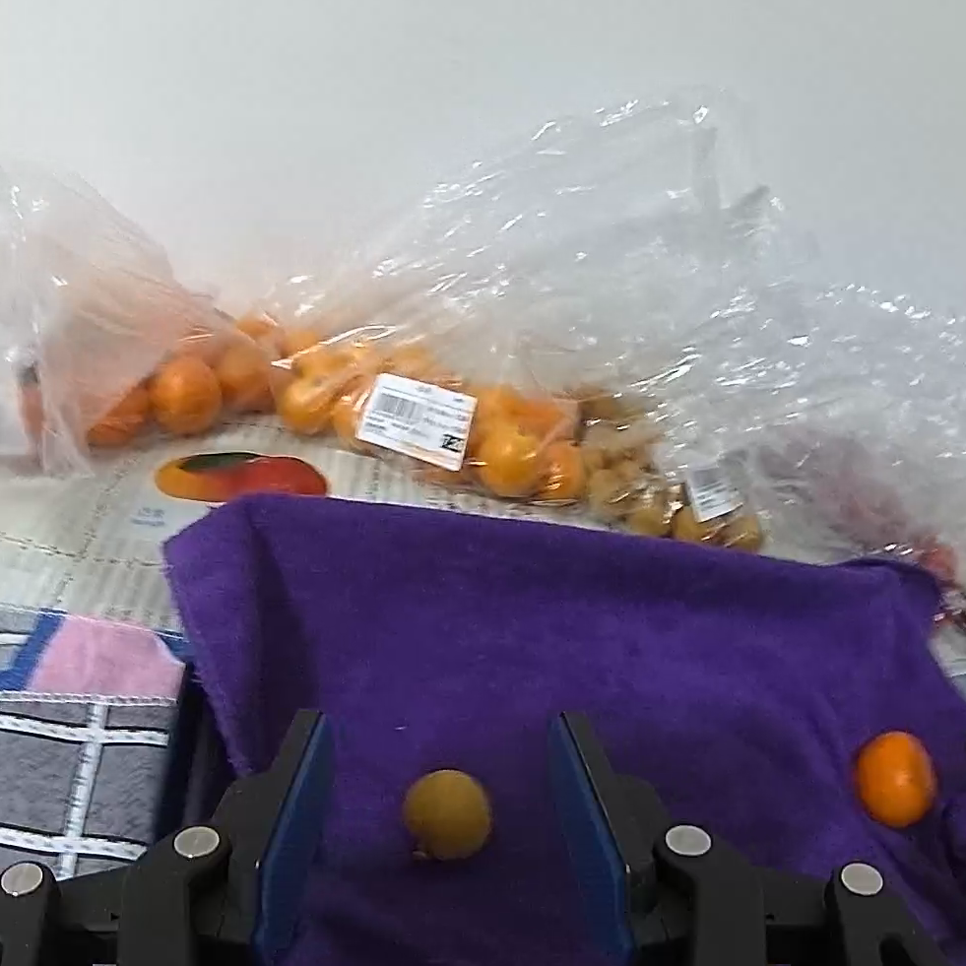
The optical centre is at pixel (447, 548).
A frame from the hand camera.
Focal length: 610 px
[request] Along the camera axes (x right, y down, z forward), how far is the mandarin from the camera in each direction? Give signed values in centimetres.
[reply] (17.6, 7.8, 17.7)
